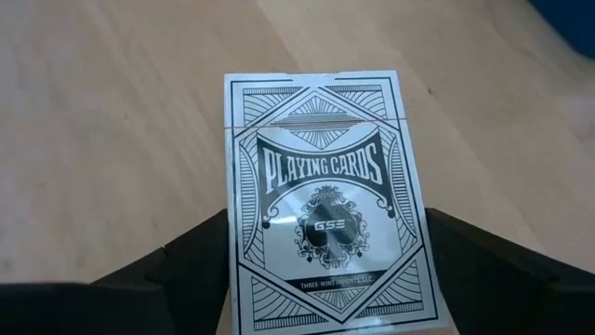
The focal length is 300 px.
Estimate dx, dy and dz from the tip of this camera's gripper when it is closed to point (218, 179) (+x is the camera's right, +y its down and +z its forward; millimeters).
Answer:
(-42, -14, 7)

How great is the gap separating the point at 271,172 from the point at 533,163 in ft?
0.38

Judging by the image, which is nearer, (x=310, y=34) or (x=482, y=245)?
(x=482, y=245)

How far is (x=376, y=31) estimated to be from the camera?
14.1 centimetres

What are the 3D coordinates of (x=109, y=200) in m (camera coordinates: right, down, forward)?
(-0.071, 0.012, 0.111)

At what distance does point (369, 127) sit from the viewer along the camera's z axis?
4.23 inches

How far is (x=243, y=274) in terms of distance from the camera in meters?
0.09

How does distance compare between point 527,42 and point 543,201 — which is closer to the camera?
point 543,201

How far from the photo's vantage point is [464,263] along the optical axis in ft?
0.26

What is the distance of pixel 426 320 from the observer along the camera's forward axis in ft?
0.30

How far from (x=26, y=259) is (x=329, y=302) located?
10.6 centimetres

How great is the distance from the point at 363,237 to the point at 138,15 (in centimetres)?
13.5

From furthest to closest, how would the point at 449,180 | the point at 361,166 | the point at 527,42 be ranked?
the point at 527,42, the point at 449,180, the point at 361,166

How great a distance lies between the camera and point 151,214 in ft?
0.36

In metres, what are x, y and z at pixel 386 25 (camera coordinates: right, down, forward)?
(0.042, -0.068, 0.143)

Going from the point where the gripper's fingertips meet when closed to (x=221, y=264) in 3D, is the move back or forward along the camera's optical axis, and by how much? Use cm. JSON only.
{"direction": "back", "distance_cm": 2.2}

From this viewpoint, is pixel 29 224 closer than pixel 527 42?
Yes

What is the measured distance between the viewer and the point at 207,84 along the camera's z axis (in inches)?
4.99

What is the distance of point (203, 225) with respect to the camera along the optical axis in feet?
0.29

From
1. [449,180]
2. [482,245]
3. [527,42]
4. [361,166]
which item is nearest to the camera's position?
[482,245]

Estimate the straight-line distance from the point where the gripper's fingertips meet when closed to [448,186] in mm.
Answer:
54

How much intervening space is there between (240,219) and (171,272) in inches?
1.35

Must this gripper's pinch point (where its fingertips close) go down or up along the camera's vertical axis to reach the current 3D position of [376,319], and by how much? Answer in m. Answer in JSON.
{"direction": "down", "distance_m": 0.028}

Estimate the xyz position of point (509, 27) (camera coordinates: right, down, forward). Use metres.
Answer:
(0.105, -0.070, 0.148)

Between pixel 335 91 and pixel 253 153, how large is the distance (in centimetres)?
3.8

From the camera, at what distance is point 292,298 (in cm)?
9.0

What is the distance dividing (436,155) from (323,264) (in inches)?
2.75
